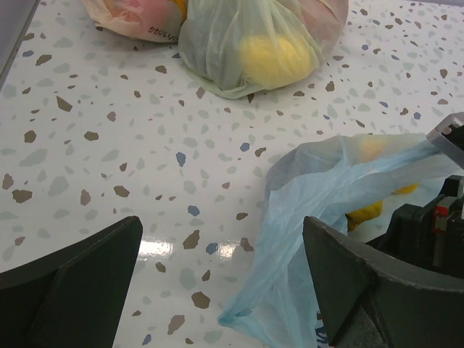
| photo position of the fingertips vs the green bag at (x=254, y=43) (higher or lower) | lower |
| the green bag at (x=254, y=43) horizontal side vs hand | right |
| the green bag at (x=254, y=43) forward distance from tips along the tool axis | 27 cm |
